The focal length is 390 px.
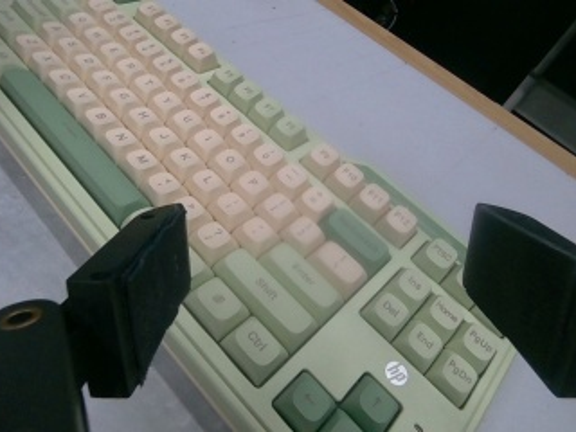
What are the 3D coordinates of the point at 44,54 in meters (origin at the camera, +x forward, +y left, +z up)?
(0.227, 0.141, 0.093)

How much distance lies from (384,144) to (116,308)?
0.282 m

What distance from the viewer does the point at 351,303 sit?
18.1cm

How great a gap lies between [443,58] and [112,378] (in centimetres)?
183.8

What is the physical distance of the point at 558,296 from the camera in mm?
72

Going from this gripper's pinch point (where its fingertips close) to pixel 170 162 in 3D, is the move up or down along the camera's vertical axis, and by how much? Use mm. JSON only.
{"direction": "up", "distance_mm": 34}

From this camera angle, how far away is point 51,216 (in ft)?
0.646

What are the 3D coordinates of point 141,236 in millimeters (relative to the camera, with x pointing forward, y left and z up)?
(82, 30, -4)

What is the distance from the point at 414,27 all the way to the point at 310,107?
63.93 inches

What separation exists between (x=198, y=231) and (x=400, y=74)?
0.319 meters

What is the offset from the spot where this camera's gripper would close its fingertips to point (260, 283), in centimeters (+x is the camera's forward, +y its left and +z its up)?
(5.8, 2.3, -2.3)

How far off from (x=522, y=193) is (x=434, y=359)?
222 millimetres

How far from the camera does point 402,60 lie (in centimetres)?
43.3

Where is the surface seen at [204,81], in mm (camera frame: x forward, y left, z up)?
(256, 54, 87)

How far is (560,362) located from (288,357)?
0.351ft

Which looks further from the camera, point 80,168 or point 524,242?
point 80,168

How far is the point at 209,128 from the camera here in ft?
0.749

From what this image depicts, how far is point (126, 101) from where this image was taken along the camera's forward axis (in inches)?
8.65

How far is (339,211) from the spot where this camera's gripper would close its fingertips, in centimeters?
9.3

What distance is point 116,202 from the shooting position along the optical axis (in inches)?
7.03

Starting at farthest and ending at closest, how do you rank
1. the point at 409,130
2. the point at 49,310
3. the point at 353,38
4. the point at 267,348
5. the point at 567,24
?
the point at 567,24, the point at 353,38, the point at 409,130, the point at 267,348, the point at 49,310

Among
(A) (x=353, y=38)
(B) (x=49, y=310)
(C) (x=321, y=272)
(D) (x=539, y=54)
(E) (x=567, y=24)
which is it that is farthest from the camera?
(D) (x=539, y=54)

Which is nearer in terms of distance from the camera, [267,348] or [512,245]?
[512,245]

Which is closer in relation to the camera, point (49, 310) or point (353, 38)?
point (49, 310)

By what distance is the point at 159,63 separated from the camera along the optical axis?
0.803 feet

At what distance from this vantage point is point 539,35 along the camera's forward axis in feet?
4.425

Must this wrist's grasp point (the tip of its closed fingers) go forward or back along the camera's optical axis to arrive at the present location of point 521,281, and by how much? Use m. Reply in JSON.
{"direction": "back", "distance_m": 0.031}
